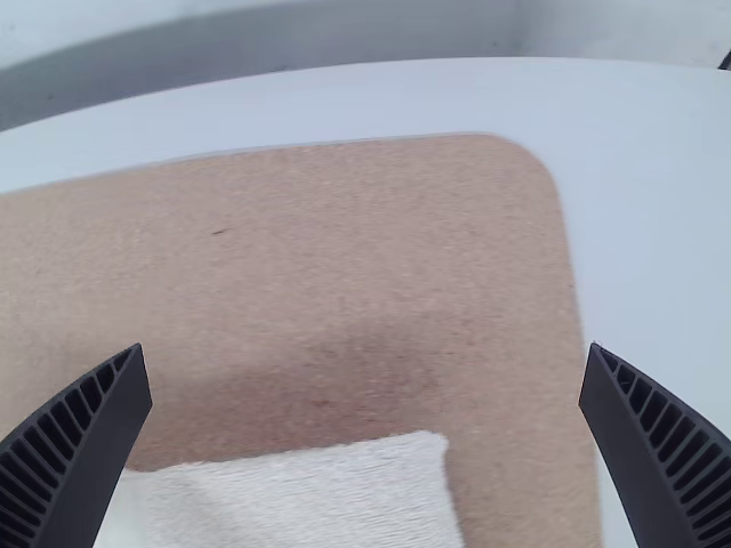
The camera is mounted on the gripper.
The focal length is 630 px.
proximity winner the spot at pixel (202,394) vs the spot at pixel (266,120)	spot at pixel (202,394)
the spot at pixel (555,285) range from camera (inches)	12.1
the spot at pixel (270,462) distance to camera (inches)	10.9
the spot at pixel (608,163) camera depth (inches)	13.2
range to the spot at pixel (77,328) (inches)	11.6
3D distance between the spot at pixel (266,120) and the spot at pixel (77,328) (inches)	6.1
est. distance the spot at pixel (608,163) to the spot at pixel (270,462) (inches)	9.6
